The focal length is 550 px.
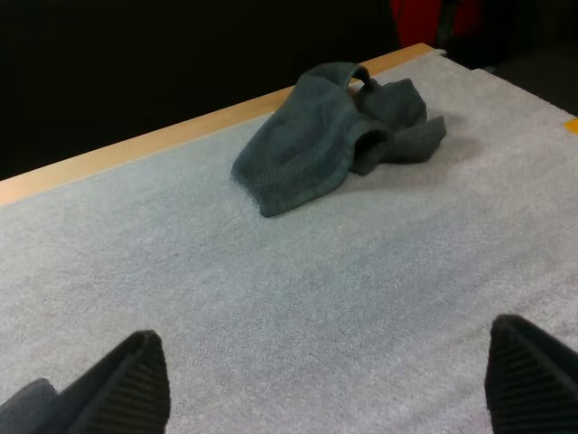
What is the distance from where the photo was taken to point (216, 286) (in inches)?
21.56

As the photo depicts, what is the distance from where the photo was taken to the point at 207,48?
828 mm

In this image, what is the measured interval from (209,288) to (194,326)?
0.047 metres

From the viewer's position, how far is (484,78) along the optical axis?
33.28 inches

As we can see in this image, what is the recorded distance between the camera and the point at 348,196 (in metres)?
0.644

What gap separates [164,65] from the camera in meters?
0.817

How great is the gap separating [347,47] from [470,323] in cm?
58.3

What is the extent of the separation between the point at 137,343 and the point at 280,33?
0.835 meters

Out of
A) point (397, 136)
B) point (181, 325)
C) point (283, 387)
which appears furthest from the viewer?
point (397, 136)

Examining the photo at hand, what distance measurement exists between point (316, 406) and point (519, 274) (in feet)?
0.799

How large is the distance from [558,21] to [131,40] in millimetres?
778

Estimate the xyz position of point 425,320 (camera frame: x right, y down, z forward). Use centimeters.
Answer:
(11.4, 8.6, 50.4)

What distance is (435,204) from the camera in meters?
0.625

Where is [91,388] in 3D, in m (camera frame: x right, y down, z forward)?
(-0.030, 0.023, 0.078)

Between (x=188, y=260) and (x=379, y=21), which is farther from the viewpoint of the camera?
(x=379, y=21)

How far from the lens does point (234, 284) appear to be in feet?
1.797

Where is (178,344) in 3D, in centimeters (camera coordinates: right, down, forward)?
(-11.0, 10.6, 49.6)

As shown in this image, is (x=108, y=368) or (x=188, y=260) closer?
(x=108, y=368)

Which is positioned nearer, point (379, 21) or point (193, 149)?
point (193, 149)

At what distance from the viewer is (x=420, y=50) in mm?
930

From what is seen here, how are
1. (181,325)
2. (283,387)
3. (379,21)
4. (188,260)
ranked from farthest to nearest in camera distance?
(379,21) → (188,260) → (181,325) → (283,387)

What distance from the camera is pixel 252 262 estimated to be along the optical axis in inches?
22.44

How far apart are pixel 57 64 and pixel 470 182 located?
570 millimetres
